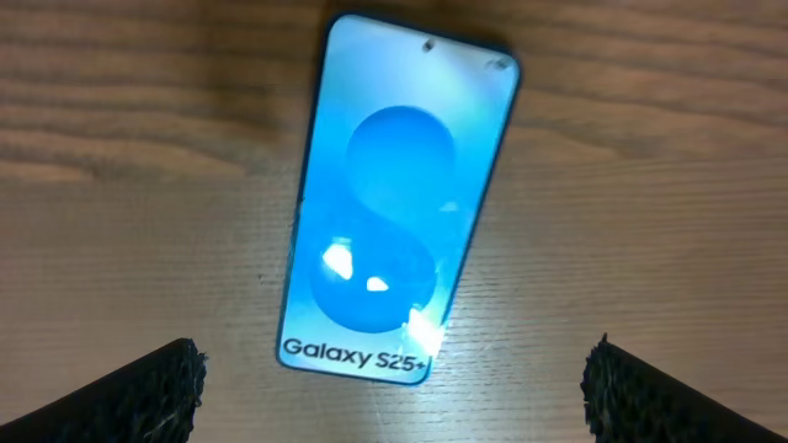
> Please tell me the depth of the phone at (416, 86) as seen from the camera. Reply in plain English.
From the lens, the phone at (416, 86) is about 14.8 cm away.
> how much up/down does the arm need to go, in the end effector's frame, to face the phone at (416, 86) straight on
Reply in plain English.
From the hand camera's perspective, the phone at (416, 86) is offset from the gripper centerline by 5.2 cm up.
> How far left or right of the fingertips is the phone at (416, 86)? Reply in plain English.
Laterally, the phone at (416, 86) lies away from the gripper tips by 0.8 cm to the right.
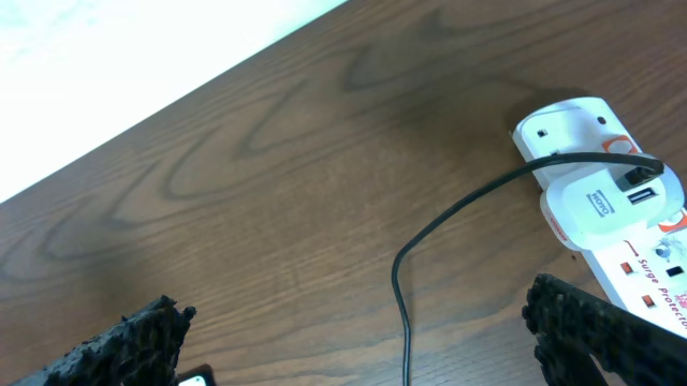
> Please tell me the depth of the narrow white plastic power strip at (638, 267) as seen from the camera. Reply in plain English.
From the lens, the narrow white plastic power strip at (638, 267) is about 22.6 cm away.
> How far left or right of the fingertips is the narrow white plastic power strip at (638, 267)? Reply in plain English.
Laterally, the narrow white plastic power strip at (638, 267) lies away from the gripper tips by 19.5 cm to the right.
